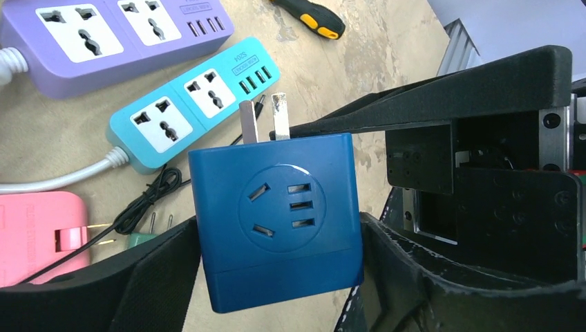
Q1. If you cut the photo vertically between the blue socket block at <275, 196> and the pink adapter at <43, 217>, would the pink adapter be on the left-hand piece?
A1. yes

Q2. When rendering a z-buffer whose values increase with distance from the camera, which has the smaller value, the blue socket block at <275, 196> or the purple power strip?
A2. the blue socket block

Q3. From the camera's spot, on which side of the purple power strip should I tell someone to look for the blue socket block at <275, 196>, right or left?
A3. right

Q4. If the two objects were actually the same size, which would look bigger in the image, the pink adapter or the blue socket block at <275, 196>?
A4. the blue socket block

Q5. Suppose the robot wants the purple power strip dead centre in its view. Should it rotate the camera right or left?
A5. left

